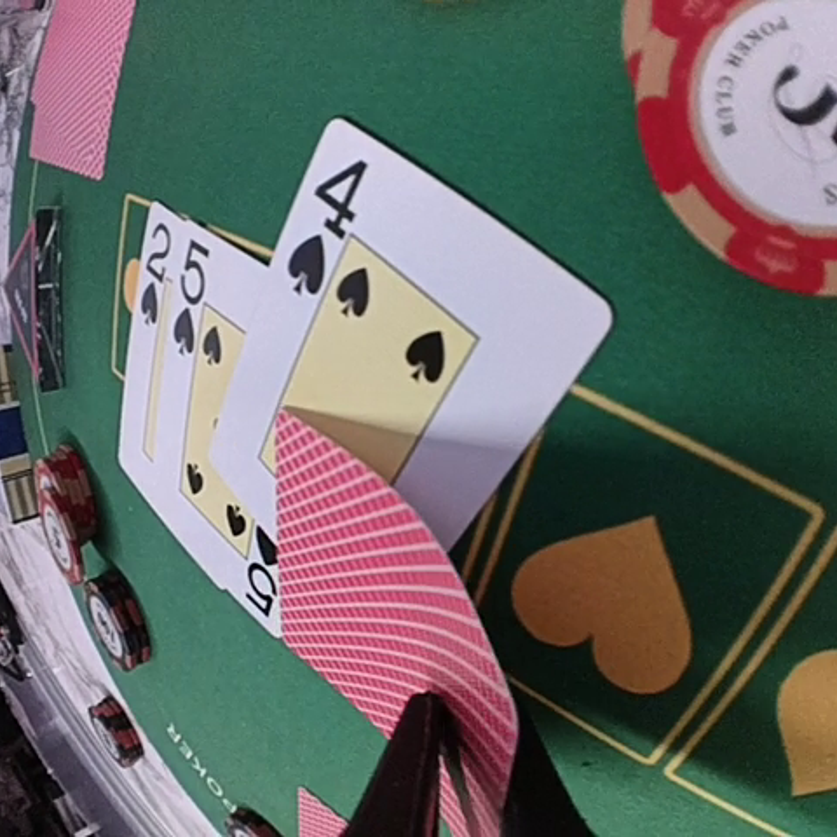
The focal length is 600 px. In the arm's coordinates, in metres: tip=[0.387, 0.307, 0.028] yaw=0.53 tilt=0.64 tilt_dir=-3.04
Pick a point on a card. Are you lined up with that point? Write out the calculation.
Card: at (422, 335)
Spot straight below the gripper: (463, 718)
Offset right in the picture ≈ -0.015 m
Offset up in the picture ≈ 0.062 m
Picture right, in the arm's axes = (cos(yaw), sin(yaw)) = (cos(0.53), sin(0.53)) = (0.863, 0.506)
Picture up, in the arm's axes = (-sin(yaw), cos(yaw)) = (-0.506, 0.863)
Move = offset right × picture right + offset up × picture up = -0.015 × (0.863, 0.506) + 0.062 × (-0.506, 0.863) = (-0.044, 0.046) m
New position = tip + move = (0.387, 0.307) + (-0.044, 0.046) = (0.343, 0.353) m
Length of the move = √((-0.044)² + 0.046²) = 0.064 m
Lined up (within 0.02 m)? 0.064 ≥ 0.02, so no
